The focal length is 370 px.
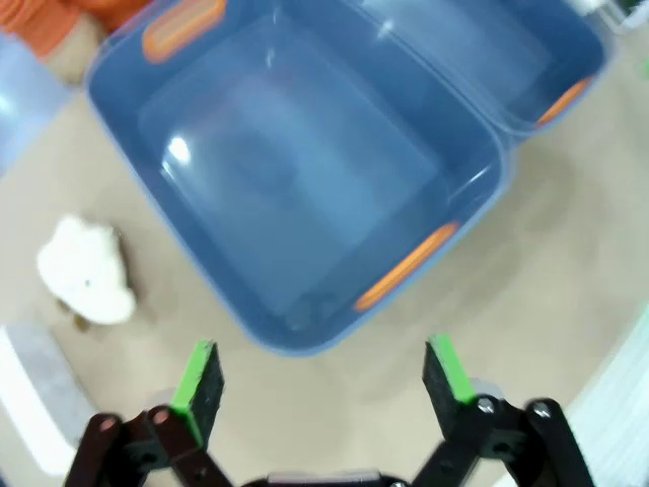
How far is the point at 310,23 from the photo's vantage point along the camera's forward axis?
0.291m

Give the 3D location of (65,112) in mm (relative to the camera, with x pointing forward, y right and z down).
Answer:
(318, -289, -153)

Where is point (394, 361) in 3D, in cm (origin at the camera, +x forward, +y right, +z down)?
(29.1, 5.9, 9.3)

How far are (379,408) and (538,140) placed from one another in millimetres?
298

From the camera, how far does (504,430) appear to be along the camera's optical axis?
0.286 ft

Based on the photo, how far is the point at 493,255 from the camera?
11.91 inches

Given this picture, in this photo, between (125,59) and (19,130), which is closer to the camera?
(125,59)

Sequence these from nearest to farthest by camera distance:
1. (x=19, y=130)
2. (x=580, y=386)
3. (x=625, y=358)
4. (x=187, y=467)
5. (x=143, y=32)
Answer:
1. (x=187, y=467)
2. (x=143, y=32)
3. (x=580, y=386)
4. (x=19, y=130)
5. (x=625, y=358)

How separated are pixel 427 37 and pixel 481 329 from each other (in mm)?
287

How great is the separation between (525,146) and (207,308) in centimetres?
33.4

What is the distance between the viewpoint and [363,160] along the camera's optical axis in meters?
0.303

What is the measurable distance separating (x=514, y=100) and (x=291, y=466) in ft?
1.309

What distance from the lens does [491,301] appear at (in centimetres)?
29.8

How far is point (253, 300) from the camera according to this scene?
28.1cm

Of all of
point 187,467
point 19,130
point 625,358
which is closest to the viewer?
point 187,467

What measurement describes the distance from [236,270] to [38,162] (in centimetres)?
27.2

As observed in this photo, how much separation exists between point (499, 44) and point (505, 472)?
43.6 cm

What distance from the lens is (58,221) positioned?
30.3 centimetres

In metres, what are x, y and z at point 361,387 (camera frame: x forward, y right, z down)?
(0.288, 0.031, 0.114)

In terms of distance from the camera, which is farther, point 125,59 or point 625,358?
point 625,358

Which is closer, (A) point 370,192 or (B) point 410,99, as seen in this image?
(B) point 410,99

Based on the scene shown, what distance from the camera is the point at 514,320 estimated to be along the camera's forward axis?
29.6 cm

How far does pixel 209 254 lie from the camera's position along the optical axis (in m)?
0.253
